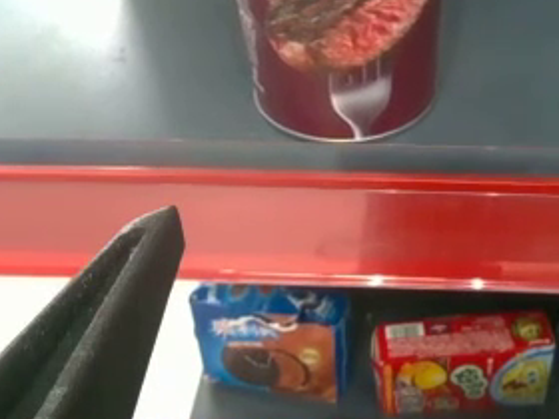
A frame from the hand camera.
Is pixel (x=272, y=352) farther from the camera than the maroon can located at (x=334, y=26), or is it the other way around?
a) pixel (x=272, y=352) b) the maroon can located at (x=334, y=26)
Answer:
a) pixel (x=272, y=352)
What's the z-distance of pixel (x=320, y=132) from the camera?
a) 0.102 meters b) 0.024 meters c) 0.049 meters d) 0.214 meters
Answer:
d) 0.214 meters
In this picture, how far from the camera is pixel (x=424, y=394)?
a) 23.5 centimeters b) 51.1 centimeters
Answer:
b) 51.1 centimeters
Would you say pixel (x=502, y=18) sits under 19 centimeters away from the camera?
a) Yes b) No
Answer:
b) No
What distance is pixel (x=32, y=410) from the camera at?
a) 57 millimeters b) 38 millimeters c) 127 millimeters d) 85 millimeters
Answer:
d) 85 millimeters
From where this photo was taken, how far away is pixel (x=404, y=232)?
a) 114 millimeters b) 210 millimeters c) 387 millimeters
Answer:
b) 210 millimeters
